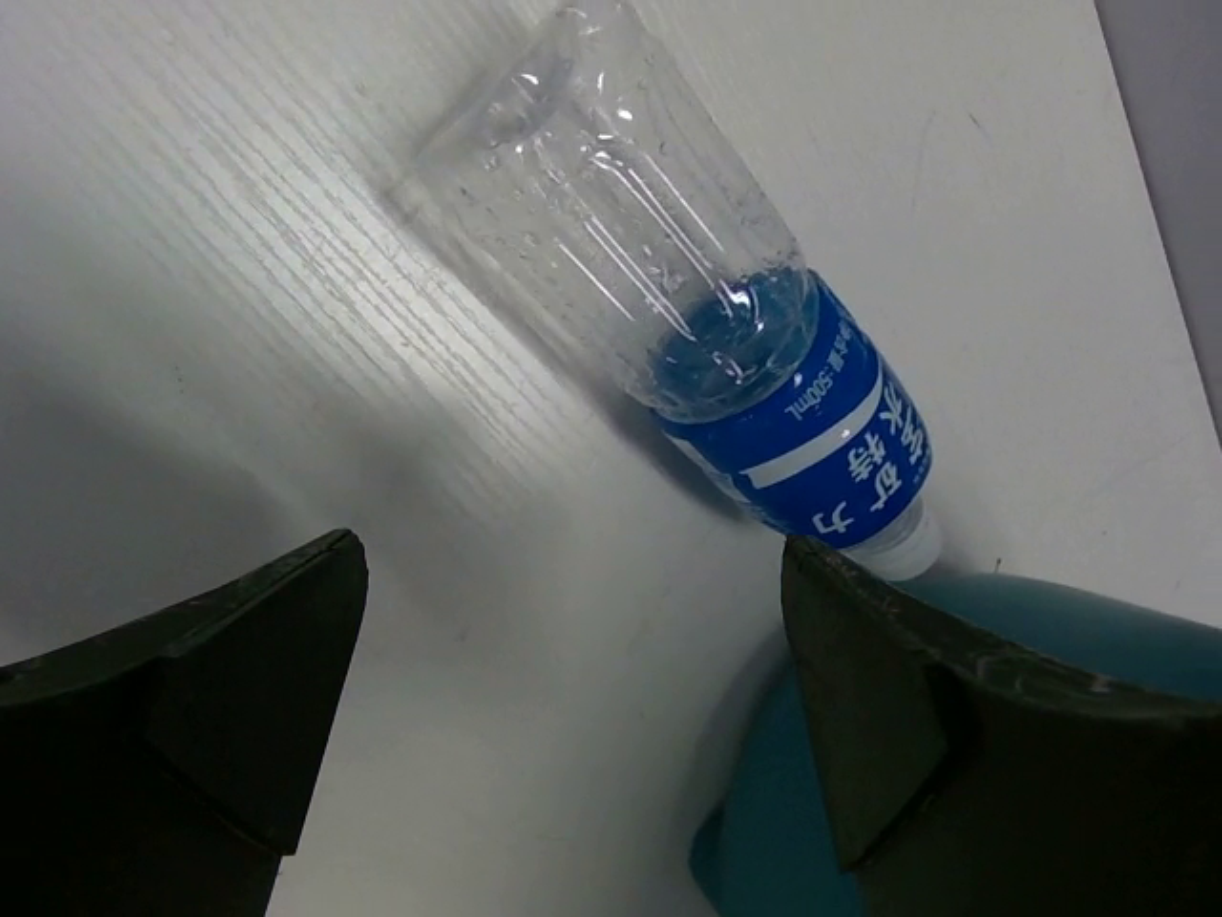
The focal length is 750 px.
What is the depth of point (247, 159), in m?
0.181
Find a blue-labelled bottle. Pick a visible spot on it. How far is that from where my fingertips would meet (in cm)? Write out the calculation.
Where the fingertips would meet: pixel (569, 550), depth ≈ 14.9 cm
Blue-labelled bottle: pixel (579, 180), depth ≈ 22.0 cm
Forward = object depth - fingertip depth = 22.0 - 14.9 = 7.1 cm
Right of the fingertips ≈ 0.0 cm
Down from the fingertips ≈ -10.1 cm
Distance = √(forward² + right² + down²) = √(7.1² + 0.0² + (-10.1)²) = 12.3 cm
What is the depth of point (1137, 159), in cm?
33.5
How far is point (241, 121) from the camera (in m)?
0.179
